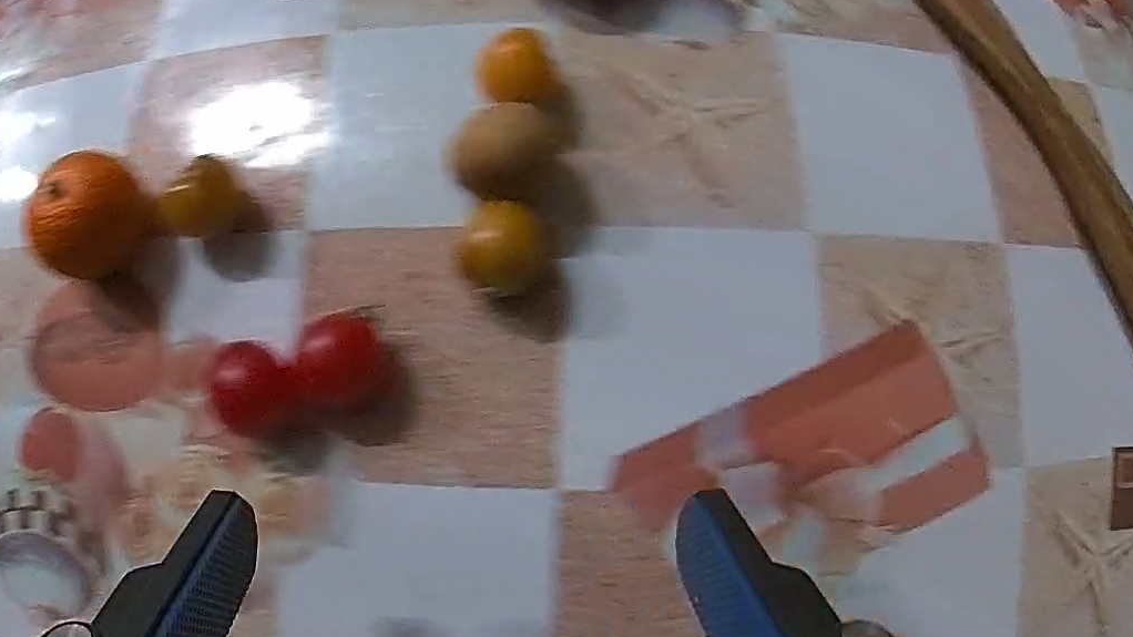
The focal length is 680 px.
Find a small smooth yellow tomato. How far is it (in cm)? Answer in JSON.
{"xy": [202, 196], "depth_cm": 16.0}
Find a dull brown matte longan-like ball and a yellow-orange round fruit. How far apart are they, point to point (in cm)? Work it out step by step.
Dull brown matte longan-like ball: pixel (507, 149), depth ≈ 14.9 cm
Yellow-orange round fruit: pixel (518, 65), depth ≈ 15.8 cm
Difference in the image plane ≈ 2.4 cm
Depth difference = 15.8 - 14.9 = 0.9 cm
Straight-line distance = √(difference in the image plane² + depth difference²) = √(2.4² + 0.9²) = 2.6 cm
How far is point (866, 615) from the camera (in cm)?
13.6
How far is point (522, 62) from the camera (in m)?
0.16
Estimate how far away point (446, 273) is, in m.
0.17
